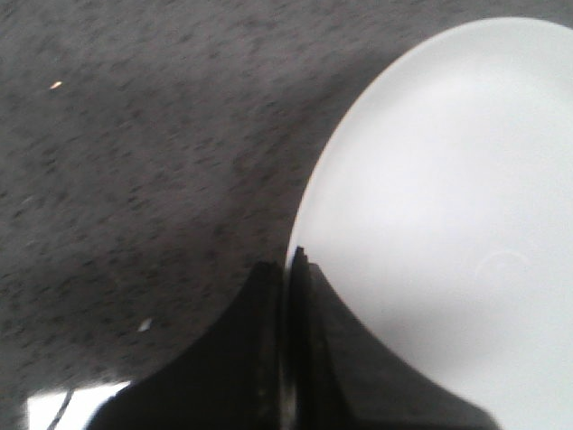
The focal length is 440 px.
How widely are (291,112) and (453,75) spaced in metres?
0.07

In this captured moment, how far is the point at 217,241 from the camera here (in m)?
0.18

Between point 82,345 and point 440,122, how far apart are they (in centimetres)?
15.9

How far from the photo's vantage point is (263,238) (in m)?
0.19

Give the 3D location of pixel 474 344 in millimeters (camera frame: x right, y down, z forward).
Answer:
(76, 52, 183)

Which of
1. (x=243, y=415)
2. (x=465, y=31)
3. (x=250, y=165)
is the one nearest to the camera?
(x=243, y=415)

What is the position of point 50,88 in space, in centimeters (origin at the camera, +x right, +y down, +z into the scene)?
(-9.3, -5.0, 17.4)

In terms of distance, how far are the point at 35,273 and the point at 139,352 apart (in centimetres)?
4.8

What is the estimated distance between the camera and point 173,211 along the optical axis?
17.9 centimetres

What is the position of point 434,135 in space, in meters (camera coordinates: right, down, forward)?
(0.058, -0.031, 0.172)

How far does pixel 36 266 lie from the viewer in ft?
0.54

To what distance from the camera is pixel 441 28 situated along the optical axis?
0.22m

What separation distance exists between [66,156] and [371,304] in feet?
0.43

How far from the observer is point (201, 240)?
18.0 cm

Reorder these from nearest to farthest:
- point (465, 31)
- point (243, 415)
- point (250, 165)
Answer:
1. point (243, 415)
2. point (465, 31)
3. point (250, 165)

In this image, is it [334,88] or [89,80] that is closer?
[89,80]

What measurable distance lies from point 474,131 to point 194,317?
0.436 feet

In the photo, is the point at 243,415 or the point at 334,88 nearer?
the point at 243,415

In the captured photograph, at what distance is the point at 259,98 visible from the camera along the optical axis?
0.19m

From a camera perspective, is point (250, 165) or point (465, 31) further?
point (250, 165)

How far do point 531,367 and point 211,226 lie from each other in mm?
146

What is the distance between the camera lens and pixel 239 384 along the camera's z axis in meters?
0.07

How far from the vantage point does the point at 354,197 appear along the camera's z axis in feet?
0.54
